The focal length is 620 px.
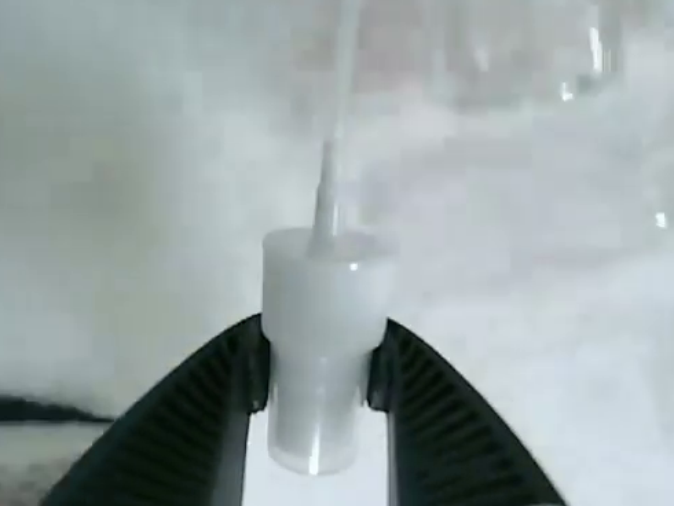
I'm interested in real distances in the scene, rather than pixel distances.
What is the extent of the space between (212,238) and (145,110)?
0.04 m

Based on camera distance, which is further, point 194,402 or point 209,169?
point 209,169

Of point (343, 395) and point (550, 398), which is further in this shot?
point (550, 398)

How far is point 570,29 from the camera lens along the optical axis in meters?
0.17

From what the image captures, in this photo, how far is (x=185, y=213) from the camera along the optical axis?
0.576ft

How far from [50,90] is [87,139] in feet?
0.05

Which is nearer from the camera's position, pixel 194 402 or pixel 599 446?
pixel 194 402

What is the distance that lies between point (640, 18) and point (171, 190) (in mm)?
134

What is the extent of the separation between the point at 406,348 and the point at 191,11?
0.10 meters

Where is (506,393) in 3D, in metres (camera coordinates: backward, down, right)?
(-0.200, 0.046, 0.055)

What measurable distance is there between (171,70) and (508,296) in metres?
0.12

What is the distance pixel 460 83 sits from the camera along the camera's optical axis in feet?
0.56

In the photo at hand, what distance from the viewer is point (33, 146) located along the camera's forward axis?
0.17 metres

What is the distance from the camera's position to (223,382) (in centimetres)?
11.2

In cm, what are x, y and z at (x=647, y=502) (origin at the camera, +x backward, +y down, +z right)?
(-21.8, 8.9, 11.1)

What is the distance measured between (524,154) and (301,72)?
66mm

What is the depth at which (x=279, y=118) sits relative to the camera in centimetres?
17.1

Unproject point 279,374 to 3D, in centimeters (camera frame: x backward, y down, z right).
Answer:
(-12.7, 2.5, -1.2)

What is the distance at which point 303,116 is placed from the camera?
172mm

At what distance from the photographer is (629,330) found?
0.19 metres

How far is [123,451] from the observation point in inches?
3.69
